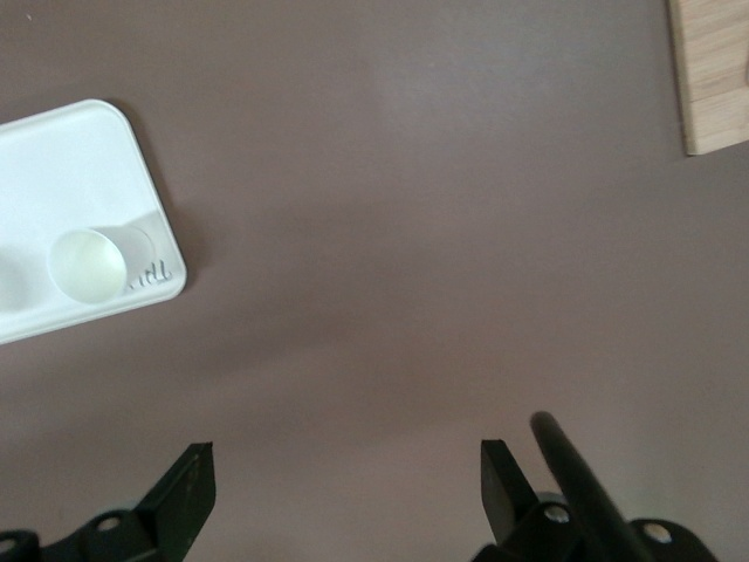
Lining up the fingers on the cup means moving them 29 centimetres left and 4 centimetres up.
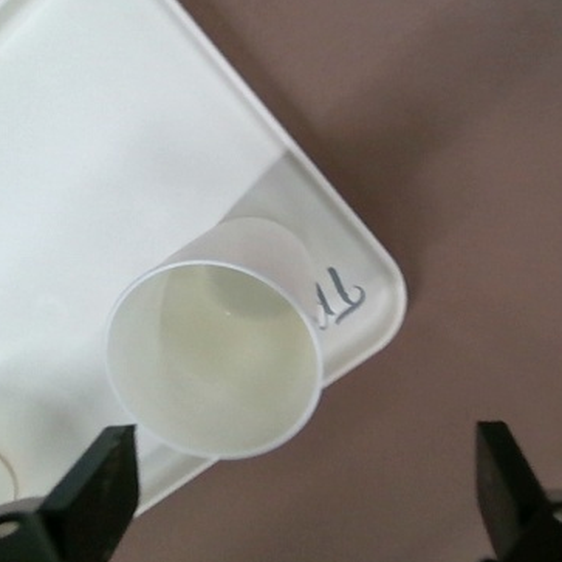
Lining up the fingers on the tray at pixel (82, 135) means moving them 10 centimetres left and 8 centimetres up.
